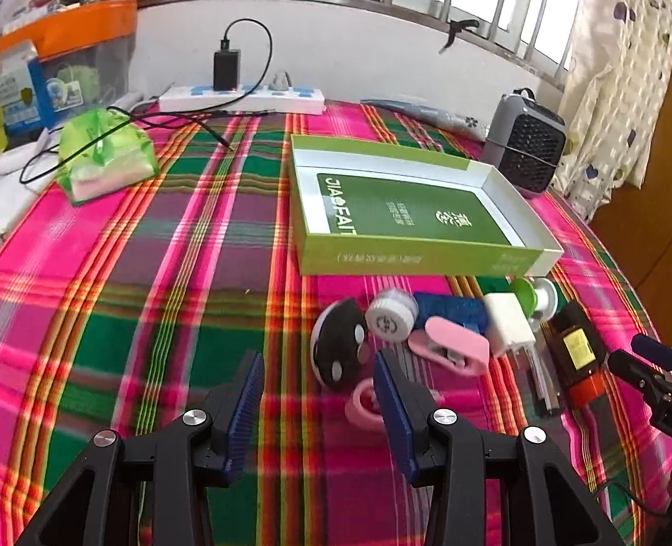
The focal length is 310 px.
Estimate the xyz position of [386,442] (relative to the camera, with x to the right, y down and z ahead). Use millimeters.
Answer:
(26, 83, 135)

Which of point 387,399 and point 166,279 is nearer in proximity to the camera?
point 387,399

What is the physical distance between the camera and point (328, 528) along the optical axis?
0.101 metres

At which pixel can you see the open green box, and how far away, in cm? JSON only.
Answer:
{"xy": [414, 209], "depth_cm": 27.6}

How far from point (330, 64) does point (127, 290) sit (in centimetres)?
61.1

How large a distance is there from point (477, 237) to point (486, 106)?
61.6 centimetres

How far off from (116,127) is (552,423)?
1.367 feet

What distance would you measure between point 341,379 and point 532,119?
0.369 metres

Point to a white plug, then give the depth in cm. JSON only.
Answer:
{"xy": [509, 324], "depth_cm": 17.8}

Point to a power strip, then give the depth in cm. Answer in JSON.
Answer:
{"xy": [284, 103], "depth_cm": 40.5}

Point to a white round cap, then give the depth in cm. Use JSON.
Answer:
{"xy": [390, 320], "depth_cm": 16.4}

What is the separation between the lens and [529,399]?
0.534ft

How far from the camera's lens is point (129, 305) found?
0.516 feet

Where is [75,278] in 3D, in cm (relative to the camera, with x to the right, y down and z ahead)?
(-17.9, 0.3, 15.9)

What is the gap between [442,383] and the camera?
0.163 meters

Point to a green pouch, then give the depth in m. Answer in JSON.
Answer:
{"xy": [103, 161], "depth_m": 0.196}

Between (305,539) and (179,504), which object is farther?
(305,539)

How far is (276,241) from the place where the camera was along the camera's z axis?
21.6cm

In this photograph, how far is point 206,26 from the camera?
438 millimetres

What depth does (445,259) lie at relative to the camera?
0.210 meters

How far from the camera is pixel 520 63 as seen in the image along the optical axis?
568 mm

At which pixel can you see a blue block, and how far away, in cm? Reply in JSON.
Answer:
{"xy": [454, 310], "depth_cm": 18.4}

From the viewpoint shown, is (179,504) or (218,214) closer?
(179,504)
